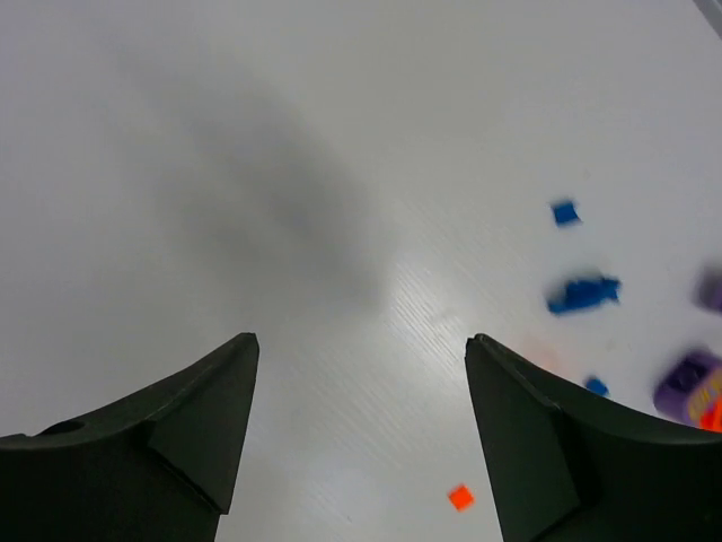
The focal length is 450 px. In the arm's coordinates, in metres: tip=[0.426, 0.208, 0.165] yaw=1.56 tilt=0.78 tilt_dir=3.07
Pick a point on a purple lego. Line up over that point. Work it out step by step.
Purple lego: pixel (690, 390)
Spot straight below the gripper: (348, 288)
Offset right in the picture ≈ 0.254 m
Offset up in the picture ≈ -0.076 m
Picture right, in the arm's axes = (cos(yaw), sin(yaw)) = (cos(1.56), sin(1.56)) = (0.011, 1.000)
Picture up, in the arm's axes = (-sin(yaw), cos(yaw)) = (-1.000, 0.011)
Move = offset right × picture right + offset up × picture up = 0.254 × (0.011, 1.000) + (-0.076) × (-1.000, 0.011) = (0.079, 0.253) m
New position = tip + move = (0.426, 0.208) + (0.079, 0.253) = (0.505, 0.461) m
Length of the move = √(0.079² + 0.253²) = 0.265 m
Lined up to begin with (within 0.02 m)? 0.265 ≥ 0.02, so no
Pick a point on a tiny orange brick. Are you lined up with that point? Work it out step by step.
Tiny orange brick: pixel (463, 497)
Spot straight below the gripper: (348, 288)
Offset right in the picture ≈ 0.090 m
Offset up in the picture ≈ -0.168 m
Picture right, in the arm's axes = (cos(yaw), sin(yaw)) = (cos(1.56), sin(1.56)) = (0.011, 1.000)
Picture up, in the arm's axes = (-sin(yaw), cos(yaw)) = (-1.000, 0.011)
Move = offset right × picture right + offset up × picture up = 0.090 × (0.011, 1.000) + (-0.168) × (-1.000, 0.011) = (0.169, 0.088) m
New position = tip + move = (0.426, 0.208) + (0.169, 0.088) = (0.595, 0.296) m
Length of the move = √(0.169² + 0.088²) = 0.191 m
Lined up (within 0.02 m)? 0.191 ≥ 0.02, so no
